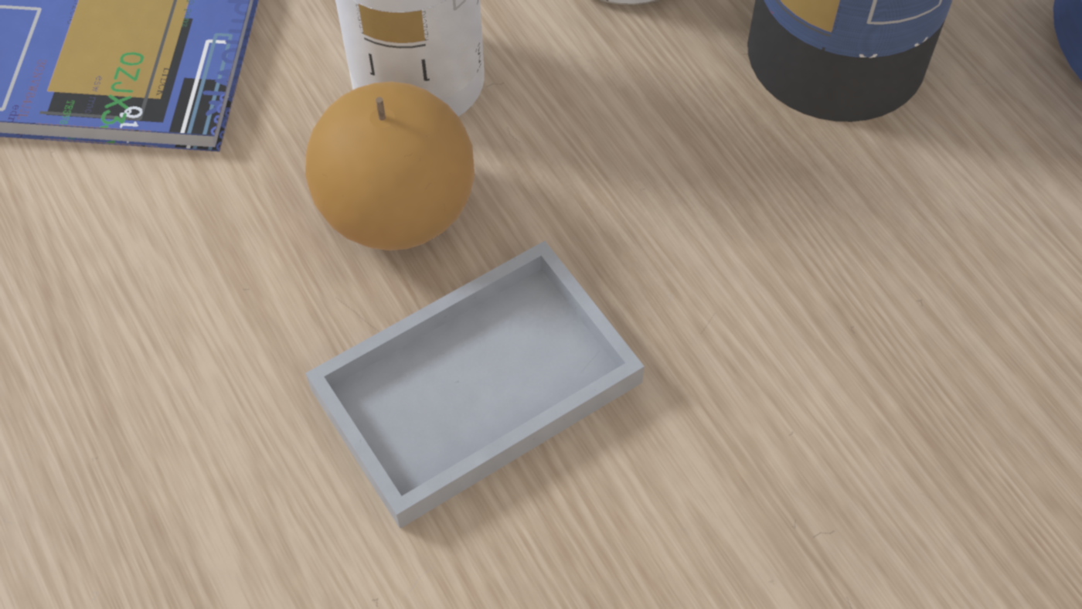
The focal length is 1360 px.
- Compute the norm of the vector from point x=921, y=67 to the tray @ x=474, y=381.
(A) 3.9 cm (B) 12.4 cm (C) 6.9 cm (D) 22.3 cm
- (D) 22.3 cm
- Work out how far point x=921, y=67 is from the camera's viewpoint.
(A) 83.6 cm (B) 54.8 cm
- (B) 54.8 cm
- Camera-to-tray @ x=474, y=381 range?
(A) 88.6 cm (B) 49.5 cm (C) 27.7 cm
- (B) 49.5 cm
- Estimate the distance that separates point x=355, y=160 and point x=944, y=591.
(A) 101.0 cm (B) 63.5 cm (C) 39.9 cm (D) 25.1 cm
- (D) 25.1 cm
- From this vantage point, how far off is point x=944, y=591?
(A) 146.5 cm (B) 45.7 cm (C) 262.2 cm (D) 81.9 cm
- (B) 45.7 cm
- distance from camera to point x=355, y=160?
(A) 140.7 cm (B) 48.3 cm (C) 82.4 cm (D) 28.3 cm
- (B) 48.3 cm
